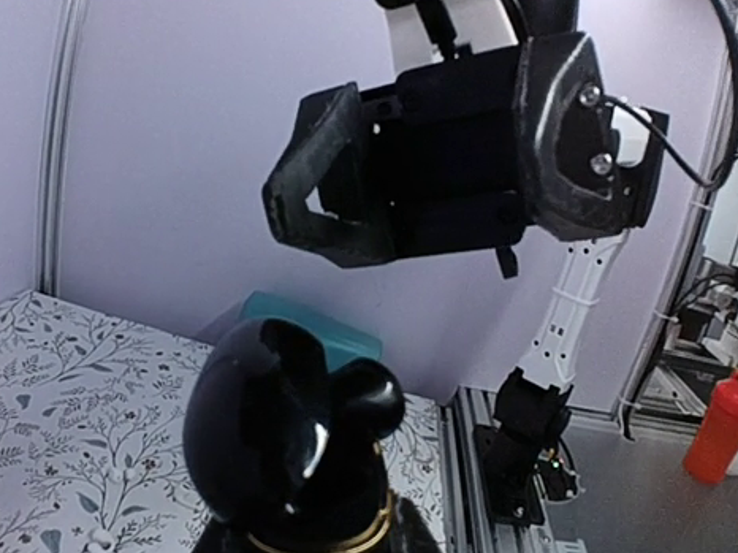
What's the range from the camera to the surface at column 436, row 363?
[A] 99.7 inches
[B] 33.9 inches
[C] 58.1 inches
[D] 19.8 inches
B
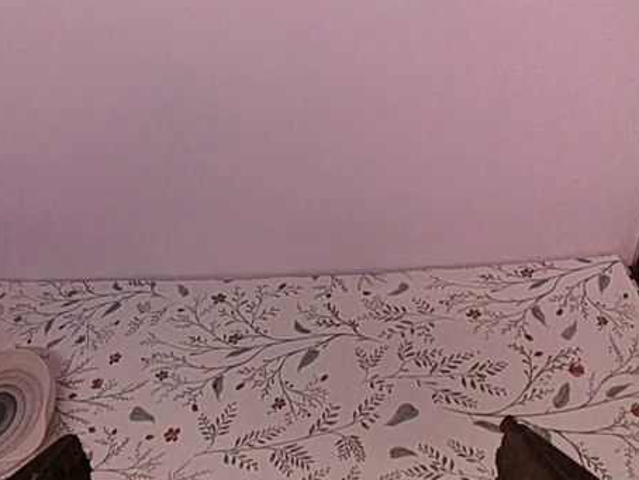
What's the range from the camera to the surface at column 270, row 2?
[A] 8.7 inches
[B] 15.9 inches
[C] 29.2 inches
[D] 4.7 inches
B
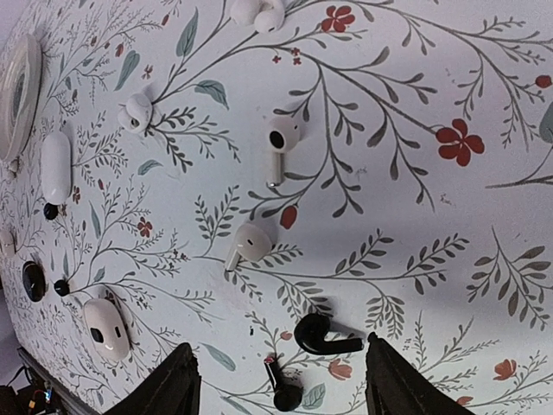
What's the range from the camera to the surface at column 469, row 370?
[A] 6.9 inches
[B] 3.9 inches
B
